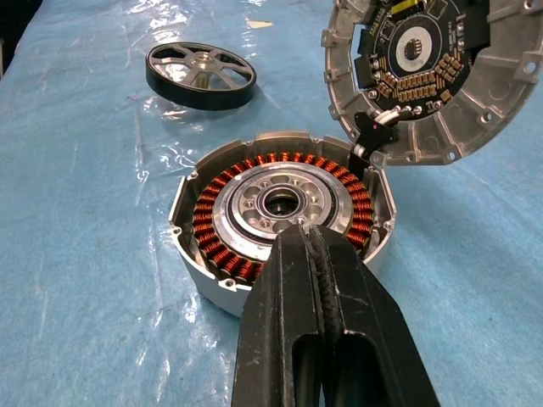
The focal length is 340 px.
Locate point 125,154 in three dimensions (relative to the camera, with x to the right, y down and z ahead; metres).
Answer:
(-0.101, -0.036, 0.239)

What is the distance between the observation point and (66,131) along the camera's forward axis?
26.6 centimetres

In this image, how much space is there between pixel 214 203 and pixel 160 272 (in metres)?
0.049

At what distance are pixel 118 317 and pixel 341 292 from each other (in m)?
0.126

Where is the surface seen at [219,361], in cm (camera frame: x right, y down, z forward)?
(-1.9, 6.5, 13.8)

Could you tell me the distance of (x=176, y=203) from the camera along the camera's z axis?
0.481 feet

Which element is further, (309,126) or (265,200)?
(309,126)

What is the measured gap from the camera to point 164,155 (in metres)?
0.234

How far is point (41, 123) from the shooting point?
0.276 m

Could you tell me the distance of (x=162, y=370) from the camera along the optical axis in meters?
0.137

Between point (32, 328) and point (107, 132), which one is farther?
point (107, 132)

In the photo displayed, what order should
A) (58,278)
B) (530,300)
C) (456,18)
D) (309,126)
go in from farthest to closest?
(309,126) → (58,278) → (530,300) → (456,18)

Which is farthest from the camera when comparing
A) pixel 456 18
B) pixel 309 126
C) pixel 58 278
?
pixel 309 126

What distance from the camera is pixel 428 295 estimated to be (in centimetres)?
14.8

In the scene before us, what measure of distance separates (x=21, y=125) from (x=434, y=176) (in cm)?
31.7

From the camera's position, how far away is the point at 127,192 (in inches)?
8.30

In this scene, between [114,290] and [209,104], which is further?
[209,104]

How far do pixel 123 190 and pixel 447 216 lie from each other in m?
0.191

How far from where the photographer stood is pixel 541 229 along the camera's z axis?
0.543 feet

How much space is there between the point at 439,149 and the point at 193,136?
17.2 centimetres

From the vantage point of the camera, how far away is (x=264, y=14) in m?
0.405

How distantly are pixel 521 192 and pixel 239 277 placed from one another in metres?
0.166

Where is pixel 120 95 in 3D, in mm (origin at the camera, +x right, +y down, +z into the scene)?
(-130, -98, 298)
